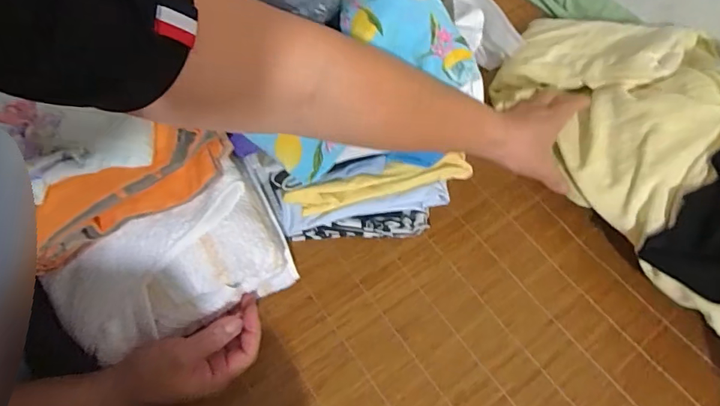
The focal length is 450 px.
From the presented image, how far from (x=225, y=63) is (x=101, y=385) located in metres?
0.299

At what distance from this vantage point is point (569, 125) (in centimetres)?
52.3

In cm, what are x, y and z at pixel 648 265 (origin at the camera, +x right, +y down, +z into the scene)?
(30.2, 6.5, 47.4)

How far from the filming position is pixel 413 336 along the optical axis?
468mm

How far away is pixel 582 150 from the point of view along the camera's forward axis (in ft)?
1.682

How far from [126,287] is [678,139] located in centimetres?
54.8

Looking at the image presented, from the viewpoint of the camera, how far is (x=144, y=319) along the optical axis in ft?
1.289

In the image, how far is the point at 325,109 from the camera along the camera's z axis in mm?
304

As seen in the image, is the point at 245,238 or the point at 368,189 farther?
the point at 368,189

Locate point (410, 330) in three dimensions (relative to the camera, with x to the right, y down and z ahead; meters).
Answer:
(0.052, 0.132, 0.471)

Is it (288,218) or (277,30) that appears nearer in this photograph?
(277,30)

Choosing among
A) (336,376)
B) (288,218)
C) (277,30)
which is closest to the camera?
(277,30)

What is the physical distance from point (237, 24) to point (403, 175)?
27.4 centimetres

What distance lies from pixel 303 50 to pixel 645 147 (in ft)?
1.273

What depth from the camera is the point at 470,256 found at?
20.47 inches

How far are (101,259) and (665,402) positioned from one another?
54.8cm

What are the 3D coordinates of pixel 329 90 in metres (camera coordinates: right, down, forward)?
(-0.019, -0.072, 0.291)

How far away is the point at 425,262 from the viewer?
0.511 metres

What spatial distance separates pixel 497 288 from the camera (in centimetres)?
50.3

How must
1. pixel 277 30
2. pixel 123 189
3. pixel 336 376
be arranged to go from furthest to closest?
pixel 336 376, pixel 123 189, pixel 277 30

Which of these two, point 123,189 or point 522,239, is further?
point 522,239

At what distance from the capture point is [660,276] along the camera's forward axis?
47.0cm

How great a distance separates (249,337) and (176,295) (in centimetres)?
7.4
